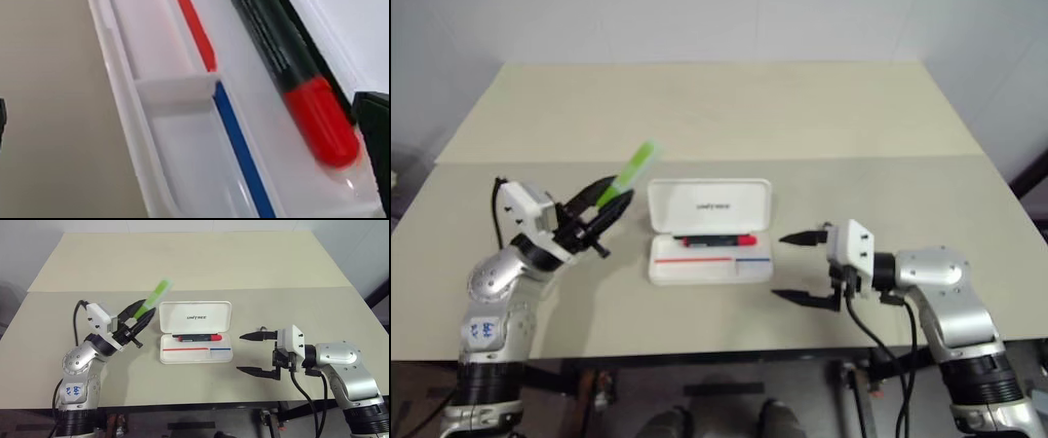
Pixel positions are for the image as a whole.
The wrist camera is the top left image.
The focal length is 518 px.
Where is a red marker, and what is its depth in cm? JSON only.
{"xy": [285, 52], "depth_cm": 22.6}
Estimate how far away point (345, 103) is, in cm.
21.9
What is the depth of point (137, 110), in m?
0.194
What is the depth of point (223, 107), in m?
0.212
